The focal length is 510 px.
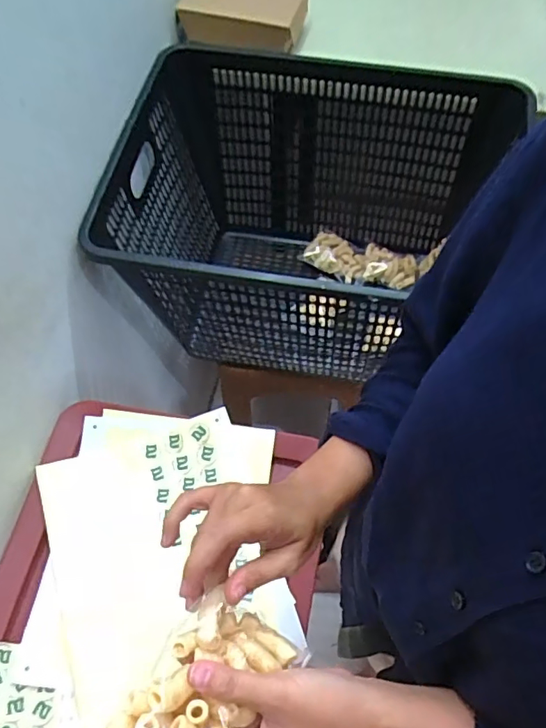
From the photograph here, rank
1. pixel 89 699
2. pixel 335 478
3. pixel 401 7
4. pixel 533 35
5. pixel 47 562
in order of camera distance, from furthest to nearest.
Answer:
1. pixel 533 35
2. pixel 401 7
3. pixel 47 562
4. pixel 89 699
5. pixel 335 478

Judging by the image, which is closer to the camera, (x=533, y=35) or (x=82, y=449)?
(x=82, y=449)

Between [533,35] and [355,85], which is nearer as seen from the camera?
[355,85]

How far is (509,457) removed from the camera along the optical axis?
0.747 ft

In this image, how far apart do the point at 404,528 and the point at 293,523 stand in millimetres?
68

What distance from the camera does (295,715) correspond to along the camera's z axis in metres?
0.25

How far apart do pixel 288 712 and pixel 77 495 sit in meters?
0.47

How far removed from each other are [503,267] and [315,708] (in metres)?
0.25

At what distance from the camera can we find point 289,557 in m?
0.30

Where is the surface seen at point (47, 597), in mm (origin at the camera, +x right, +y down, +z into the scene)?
(-262, 278, 575)

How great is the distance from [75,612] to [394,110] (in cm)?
86.7

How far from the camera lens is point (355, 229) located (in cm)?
107.0

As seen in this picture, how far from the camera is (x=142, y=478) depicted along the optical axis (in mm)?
653

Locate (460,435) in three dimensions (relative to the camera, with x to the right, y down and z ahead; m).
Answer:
(0.096, 0.038, 0.249)

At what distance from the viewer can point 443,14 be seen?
42.32 inches

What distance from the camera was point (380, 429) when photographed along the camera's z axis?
36.5 centimetres

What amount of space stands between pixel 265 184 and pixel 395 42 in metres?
0.35

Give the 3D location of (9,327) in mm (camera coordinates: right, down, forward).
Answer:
(-283, -31, 584)

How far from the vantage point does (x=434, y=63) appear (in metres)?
1.13

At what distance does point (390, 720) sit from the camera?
9.98 inches

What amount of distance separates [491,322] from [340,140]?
0.80 metres

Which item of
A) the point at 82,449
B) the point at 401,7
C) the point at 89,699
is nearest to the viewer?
the point at 89,699
